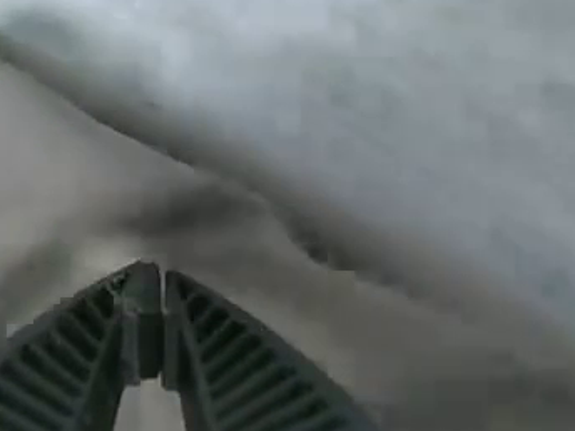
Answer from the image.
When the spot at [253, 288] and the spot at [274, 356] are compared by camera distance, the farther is the spot at [253, 288].
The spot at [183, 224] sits 0.145 metres from the camera.
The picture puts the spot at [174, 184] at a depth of 0.143 metres.
